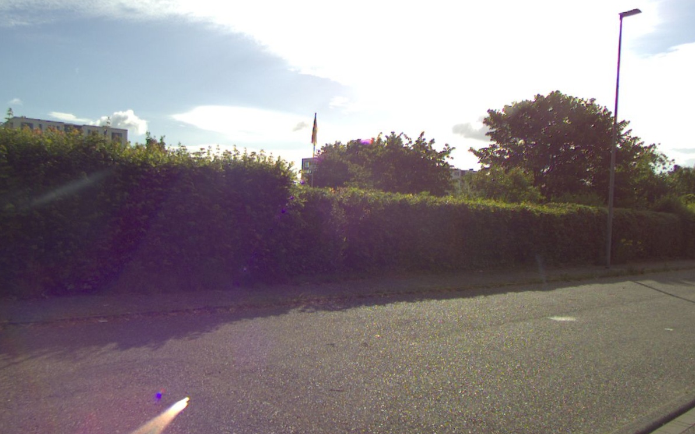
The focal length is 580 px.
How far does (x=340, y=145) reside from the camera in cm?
5291

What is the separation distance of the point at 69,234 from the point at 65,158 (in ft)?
3.55

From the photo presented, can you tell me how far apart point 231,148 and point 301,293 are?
2.92 meters

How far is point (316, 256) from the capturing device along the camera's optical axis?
12023mm

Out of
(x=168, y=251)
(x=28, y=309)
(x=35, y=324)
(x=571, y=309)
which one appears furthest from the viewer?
(x=571, y=309)

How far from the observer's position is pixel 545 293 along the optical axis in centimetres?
1291

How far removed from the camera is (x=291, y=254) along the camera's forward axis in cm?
1129

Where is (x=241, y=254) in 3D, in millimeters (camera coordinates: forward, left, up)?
(10368, 1941, -660)

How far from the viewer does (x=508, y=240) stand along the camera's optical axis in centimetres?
1778

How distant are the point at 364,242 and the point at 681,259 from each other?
18.8 metres

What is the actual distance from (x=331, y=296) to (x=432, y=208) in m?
5.82

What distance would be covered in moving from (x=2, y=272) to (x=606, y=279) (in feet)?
50.0

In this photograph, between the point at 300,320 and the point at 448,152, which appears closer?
the point at 300,320

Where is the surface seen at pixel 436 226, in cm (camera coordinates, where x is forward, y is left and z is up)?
(1505, -217, -25)

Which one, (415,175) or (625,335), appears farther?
(415,175)

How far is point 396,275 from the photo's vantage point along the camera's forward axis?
13463 millimetres

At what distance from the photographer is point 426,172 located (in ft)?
102

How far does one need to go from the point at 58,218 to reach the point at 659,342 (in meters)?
8.42

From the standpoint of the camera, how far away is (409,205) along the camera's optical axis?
14.3 meters

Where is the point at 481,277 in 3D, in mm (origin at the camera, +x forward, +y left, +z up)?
(14528, -3160, -1406)

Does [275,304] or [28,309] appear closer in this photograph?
[28,309]

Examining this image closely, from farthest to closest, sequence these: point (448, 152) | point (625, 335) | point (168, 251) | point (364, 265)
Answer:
point (448, 152) > point (364, 265) > point (168, 251) > point (625, 335)

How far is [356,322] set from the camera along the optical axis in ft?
26.0
